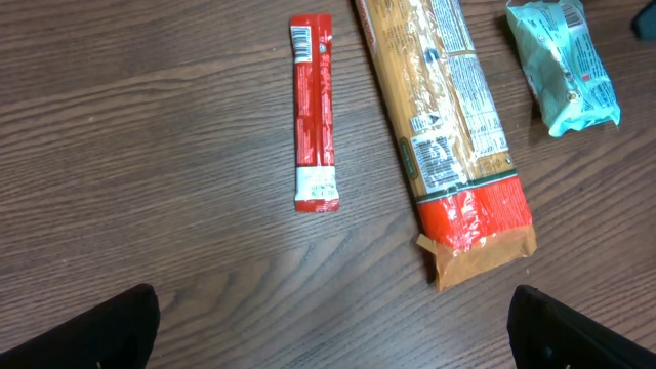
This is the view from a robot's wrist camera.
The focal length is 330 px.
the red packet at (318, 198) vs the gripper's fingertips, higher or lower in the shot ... higher
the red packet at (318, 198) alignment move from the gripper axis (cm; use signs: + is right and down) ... (-0.8, 4.7)
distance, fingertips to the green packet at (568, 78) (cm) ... 28.8
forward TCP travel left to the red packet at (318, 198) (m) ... 0.150
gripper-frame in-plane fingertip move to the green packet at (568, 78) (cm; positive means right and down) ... (19.5, -3.2)
